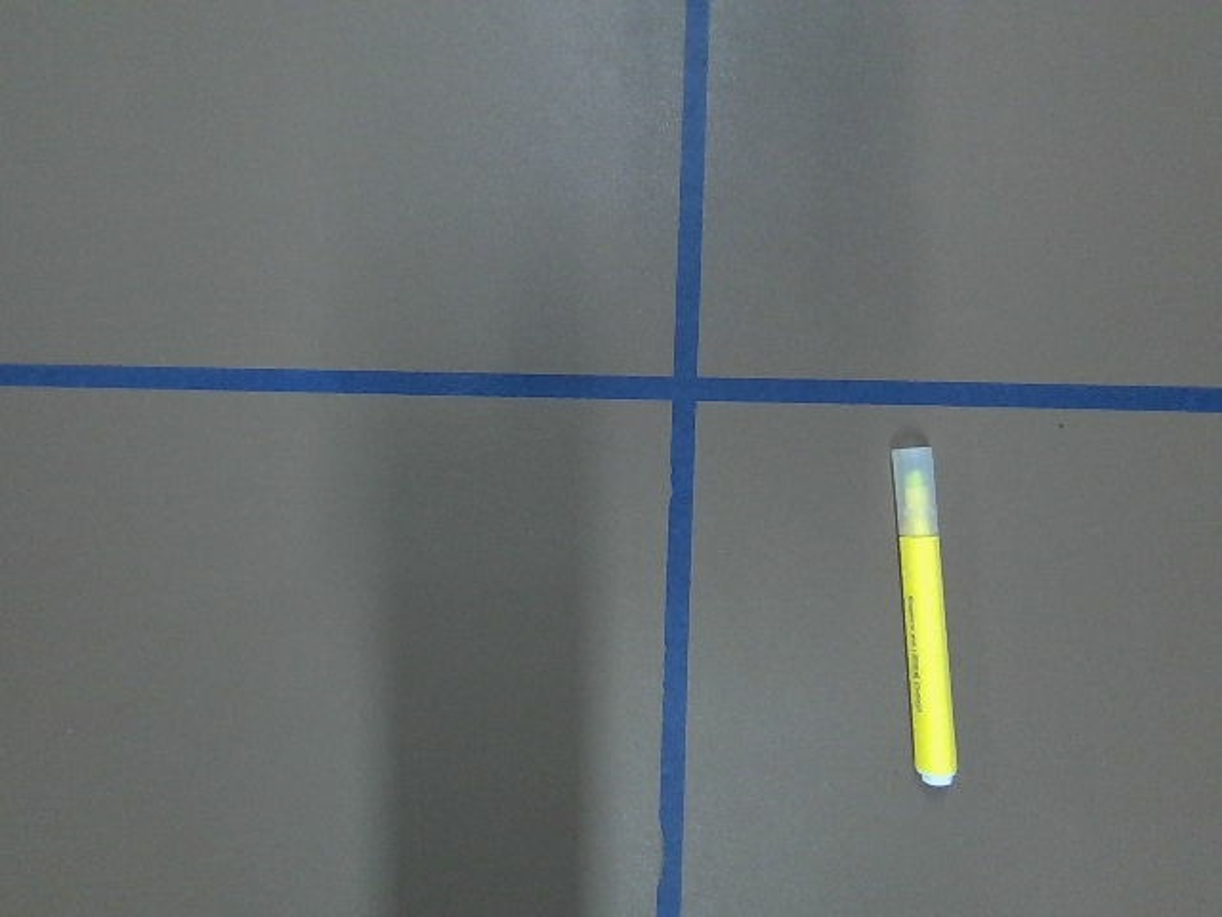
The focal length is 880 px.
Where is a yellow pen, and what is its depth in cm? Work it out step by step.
Position in the image: (936, 755)
Edge pixels: (911, 447), (937, 786)
Apparent span = sqrt((937 - 911)^2 + (786 - 447)^2) = 340 px
True span: about 13.4 cm
Distance from the camera = focal length * true span / apparent span = 880 * 13.4 / 340 = 34.7 cm
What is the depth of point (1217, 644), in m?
0.352
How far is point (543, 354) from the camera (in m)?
0.377
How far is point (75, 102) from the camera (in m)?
0.398
